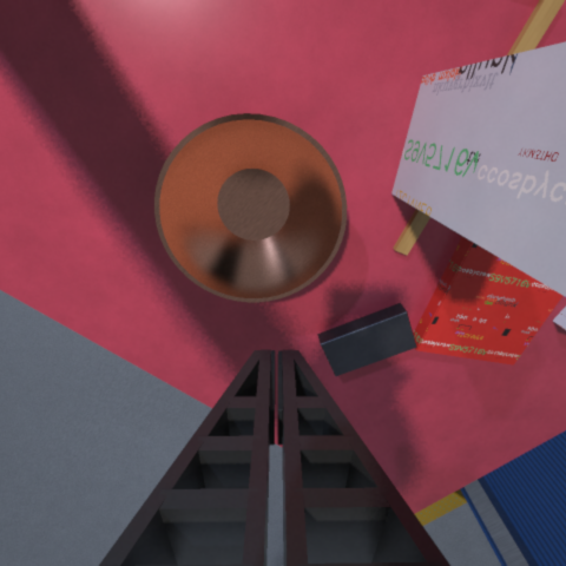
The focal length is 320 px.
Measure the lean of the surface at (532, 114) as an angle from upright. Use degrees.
about 0 deg
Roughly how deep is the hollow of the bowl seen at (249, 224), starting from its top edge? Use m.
about 0.042 meters
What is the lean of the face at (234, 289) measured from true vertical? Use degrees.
about 31 deg
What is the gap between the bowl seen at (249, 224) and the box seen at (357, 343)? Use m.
about 0.088 meters
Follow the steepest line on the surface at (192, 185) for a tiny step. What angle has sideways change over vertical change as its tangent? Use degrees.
about 42 deg
